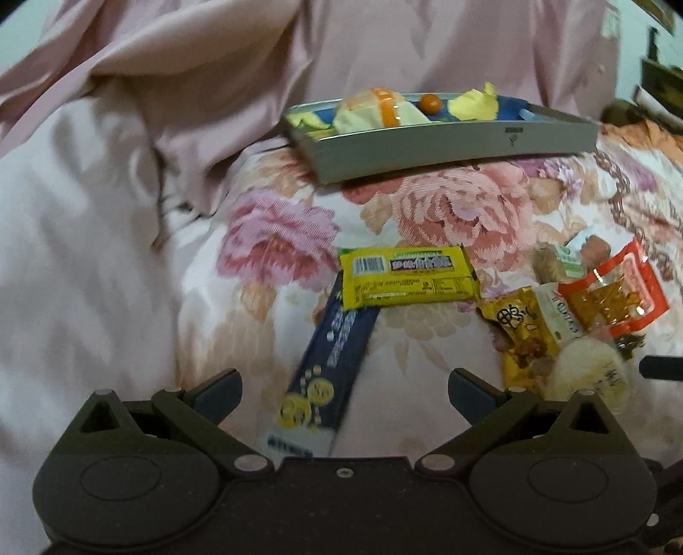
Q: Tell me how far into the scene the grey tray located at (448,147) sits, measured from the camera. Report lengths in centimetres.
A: approximately 23.2 centimetres
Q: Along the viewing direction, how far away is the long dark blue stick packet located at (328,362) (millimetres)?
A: approximately 204 millimetres
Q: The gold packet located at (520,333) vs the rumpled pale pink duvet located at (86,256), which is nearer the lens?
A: the rumpled pale pink duvet
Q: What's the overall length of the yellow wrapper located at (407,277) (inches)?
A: approximately 4.2 inches
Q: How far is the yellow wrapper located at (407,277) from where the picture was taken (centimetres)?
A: approximately 24.0 centimetres
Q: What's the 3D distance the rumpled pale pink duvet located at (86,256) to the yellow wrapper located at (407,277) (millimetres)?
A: approximately 215 millimetres
